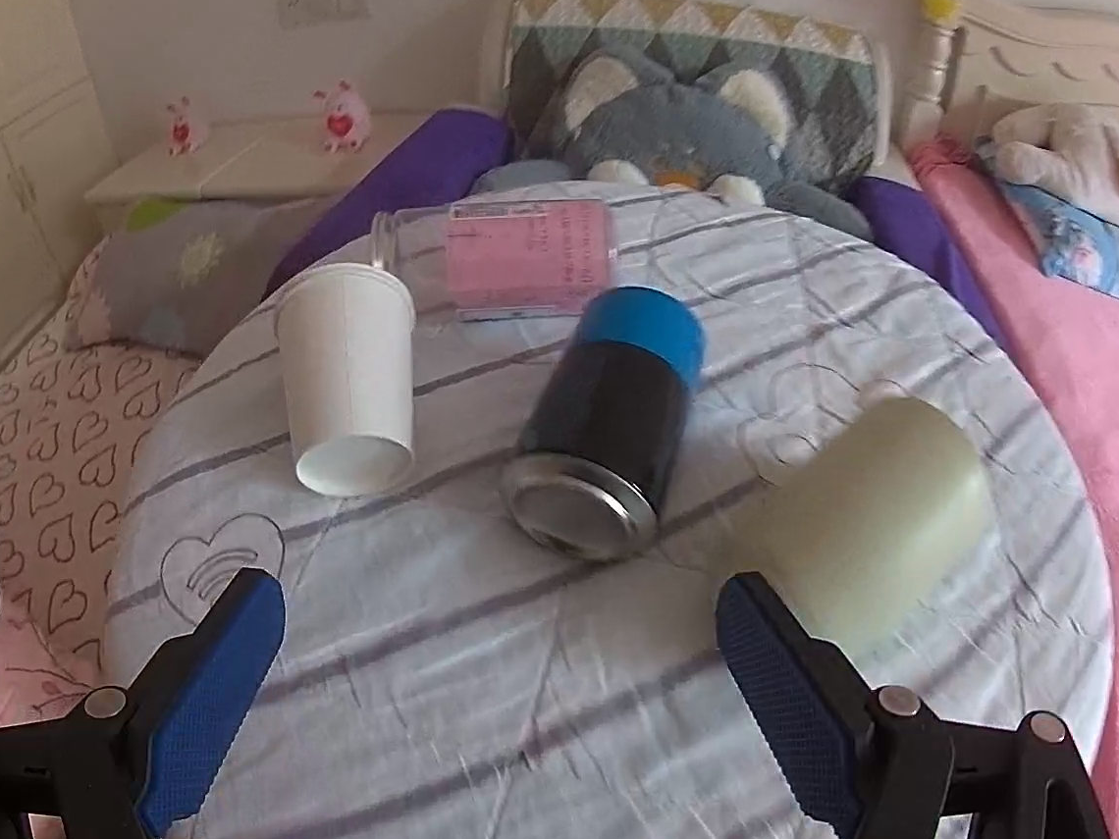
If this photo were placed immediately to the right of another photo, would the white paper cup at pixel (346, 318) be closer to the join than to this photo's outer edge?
Yes

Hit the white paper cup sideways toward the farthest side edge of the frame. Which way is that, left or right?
Right

